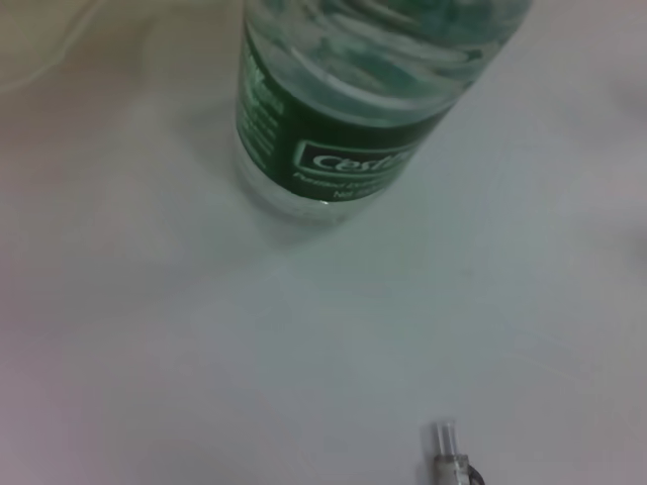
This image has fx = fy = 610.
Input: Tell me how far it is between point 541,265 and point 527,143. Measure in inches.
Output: 1.9 in
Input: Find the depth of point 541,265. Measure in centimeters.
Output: 22.9 cm
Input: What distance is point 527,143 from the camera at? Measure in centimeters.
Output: 24.2 cm
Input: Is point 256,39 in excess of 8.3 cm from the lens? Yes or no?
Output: Yes
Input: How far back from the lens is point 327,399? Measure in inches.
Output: 8.0 in
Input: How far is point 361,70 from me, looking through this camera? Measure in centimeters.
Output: 12.3 cm
